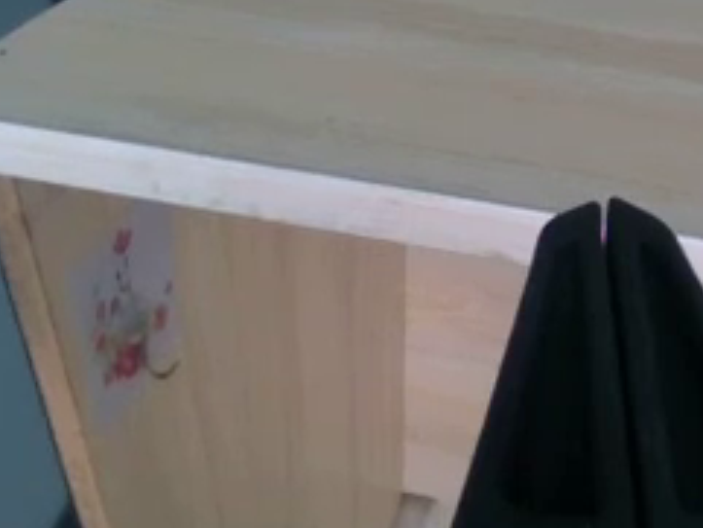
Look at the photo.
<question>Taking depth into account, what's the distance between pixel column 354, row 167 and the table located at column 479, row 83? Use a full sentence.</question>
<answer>The Euclidean distance from pixel column 354, row 167 to the table located at column 479, row 83 measures 6.9 cm.</answer>
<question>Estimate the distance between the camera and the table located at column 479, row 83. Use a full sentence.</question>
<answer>Looking through the camera, the table located at column 479, row 83 is about 32.3 cm away.</answer>
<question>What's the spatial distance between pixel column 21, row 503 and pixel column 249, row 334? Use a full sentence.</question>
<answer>distance from pixel column 21, row 503 to pixel column 249, row 334 is roughly 84.0 cm</answer>
